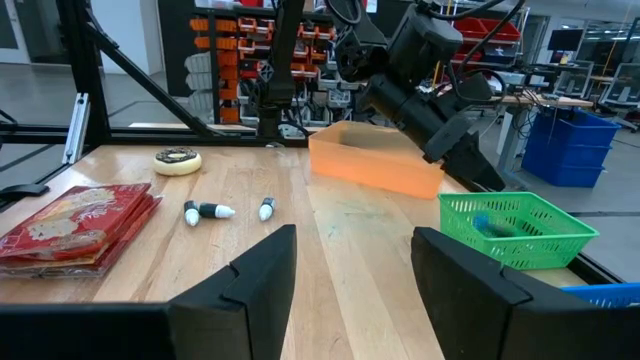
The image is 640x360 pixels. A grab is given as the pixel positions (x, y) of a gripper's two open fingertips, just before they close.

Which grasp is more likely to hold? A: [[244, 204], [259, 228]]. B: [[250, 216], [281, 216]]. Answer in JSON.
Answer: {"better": "B", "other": "misses"}

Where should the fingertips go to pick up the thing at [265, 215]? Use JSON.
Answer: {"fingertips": [[253, 211], [280, 213]]}

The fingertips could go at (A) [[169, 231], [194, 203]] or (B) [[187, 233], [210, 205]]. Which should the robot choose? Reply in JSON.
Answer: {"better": "B", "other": "slips"}

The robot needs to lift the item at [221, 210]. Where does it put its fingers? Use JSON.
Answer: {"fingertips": [[171, 219], [208, 223]]}

